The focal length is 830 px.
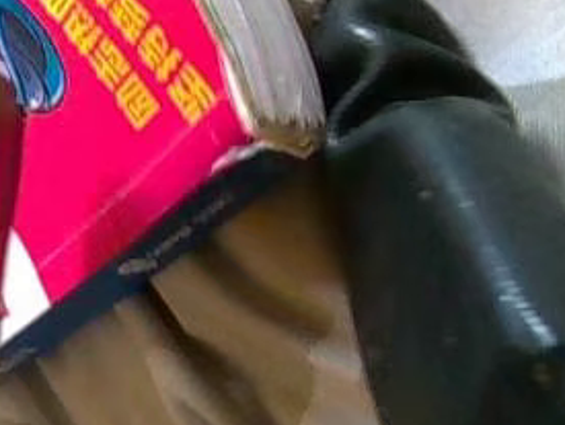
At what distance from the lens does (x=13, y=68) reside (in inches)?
4.57

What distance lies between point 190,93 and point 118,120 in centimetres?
1.4

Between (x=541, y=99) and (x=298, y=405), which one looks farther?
(x=298, y=405)

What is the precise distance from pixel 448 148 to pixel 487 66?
0.065 feet

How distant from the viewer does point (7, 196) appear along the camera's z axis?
8.2 centimetres

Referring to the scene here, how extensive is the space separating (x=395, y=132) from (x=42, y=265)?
0.058 meters

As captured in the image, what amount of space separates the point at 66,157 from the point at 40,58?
15 mm

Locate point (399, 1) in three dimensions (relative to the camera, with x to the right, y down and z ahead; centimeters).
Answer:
(1.2, -2.3, 9.1)

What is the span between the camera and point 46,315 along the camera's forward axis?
11.9 centimetres

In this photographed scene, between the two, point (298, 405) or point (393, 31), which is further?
point (298, 405)

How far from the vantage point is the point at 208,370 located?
0.121m

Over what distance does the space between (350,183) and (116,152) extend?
31mm

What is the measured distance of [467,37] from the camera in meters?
0.093

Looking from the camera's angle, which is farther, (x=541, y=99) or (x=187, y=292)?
(x=187, y=292)

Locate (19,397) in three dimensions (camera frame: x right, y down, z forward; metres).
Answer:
(-0.051, 0.036, 0.154)

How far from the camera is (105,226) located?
102 mm

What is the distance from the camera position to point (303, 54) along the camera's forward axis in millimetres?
89

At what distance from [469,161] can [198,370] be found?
62 millimetres

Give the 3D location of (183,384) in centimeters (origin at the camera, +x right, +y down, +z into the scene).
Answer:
(-1.5, 2.6, 12.1)

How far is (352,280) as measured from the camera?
8.6cm

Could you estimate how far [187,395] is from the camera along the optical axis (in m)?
0.121
